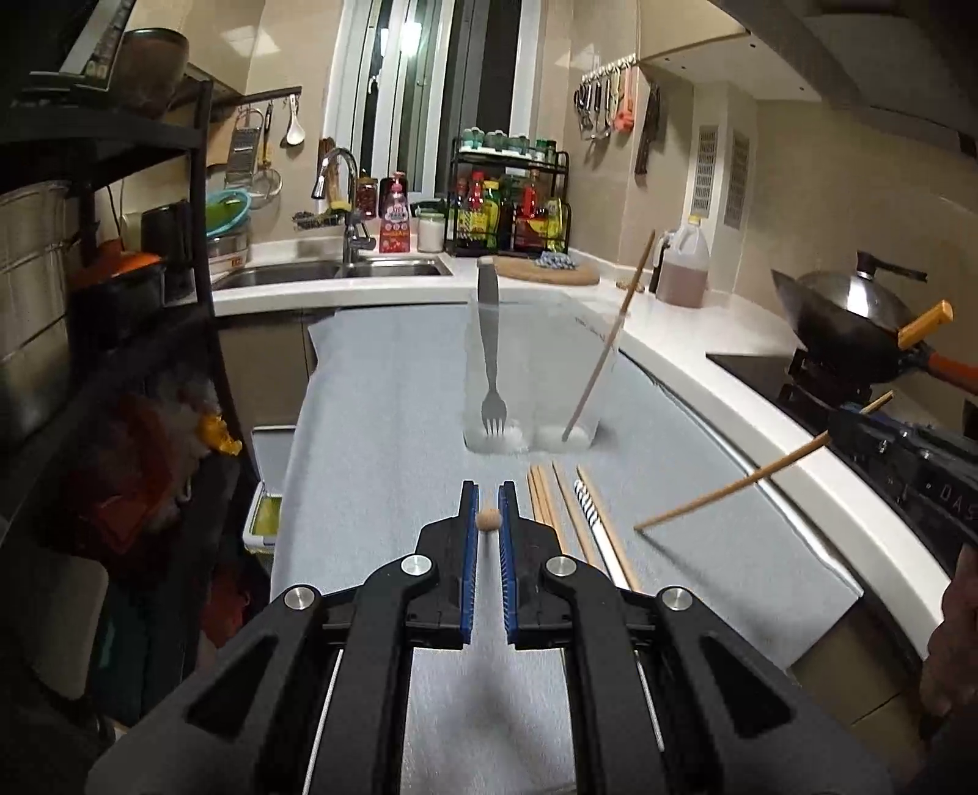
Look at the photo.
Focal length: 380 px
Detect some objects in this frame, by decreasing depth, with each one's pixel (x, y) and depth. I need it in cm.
black spice rack: [508, 239]; 122.0 cm
metal faucet: [356, 236]; 106.0 cm
round wooden cutting board: [527, 269]; 96.1 cm
clear plastic jug: [685, 266]; 83.1 cm
gray fork: [494, 408]; 37.0 cm
clear plastic container: [550, 344]; 33.8 cm

